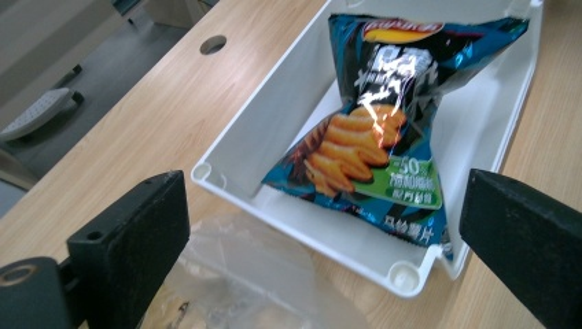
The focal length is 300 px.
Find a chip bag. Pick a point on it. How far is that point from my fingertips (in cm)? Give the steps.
Where the fingertips would meet: pixel (318, 181), depth ~ 11.2 cm
Chip bag: pixel (358, 167), depth ~ 21.0 cm
Forward = object depth - fingertip depth = 21.0 - 11.2 = 9.8 cm
Right of the fingertips ~ 3.8 cm
Down from the fingertips ~ -0.4 cm
Total distance = sqrt(forward**2 + right**2 + down**2) = sqrt(9.8**2 + 3.8**2 + (-0.4)**2) = 10.5 cm
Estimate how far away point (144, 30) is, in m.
1.894
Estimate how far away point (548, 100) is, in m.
0.280
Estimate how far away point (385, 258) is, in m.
0.243
